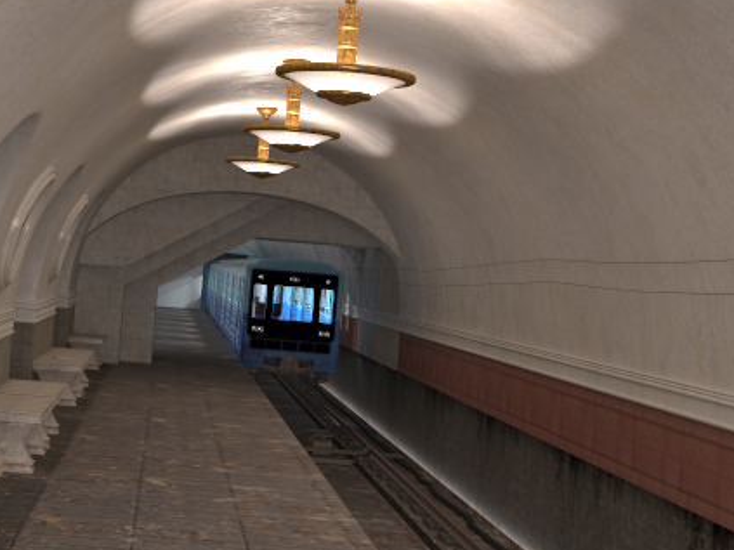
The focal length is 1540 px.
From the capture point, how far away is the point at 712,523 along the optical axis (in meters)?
11.7

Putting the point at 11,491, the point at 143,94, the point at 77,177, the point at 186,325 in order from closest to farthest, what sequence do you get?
the point at 11,491 < the point at 143,94 < the point at 77,177 < the point at 186,325

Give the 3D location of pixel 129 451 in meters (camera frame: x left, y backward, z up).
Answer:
(2.27, -14.65, -1.69)

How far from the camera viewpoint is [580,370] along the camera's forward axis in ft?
49.4

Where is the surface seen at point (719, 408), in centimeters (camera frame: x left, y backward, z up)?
(-250, -1137, -95)

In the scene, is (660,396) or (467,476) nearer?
(660,396)

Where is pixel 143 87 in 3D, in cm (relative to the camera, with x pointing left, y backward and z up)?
(216, -1467, 181)

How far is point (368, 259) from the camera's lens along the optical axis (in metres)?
31.3

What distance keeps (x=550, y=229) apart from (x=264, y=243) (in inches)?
1668

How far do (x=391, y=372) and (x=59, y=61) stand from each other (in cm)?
1824

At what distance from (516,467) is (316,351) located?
1597cm

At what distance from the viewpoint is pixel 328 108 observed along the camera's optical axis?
19.5 metres

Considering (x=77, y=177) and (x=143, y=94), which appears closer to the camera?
(x=143, y=94)

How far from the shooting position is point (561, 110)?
1261cm

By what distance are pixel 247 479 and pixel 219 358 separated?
56.9 ft

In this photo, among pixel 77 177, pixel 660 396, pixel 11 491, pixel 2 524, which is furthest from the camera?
pixel 77 177

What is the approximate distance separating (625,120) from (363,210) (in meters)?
14.2

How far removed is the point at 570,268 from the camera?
15.2 meters

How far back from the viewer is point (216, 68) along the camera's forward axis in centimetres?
1570

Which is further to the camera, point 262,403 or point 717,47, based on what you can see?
point 262,403

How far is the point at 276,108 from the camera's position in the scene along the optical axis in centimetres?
2050

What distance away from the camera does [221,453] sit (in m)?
15.2

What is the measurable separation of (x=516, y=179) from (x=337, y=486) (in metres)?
7.71
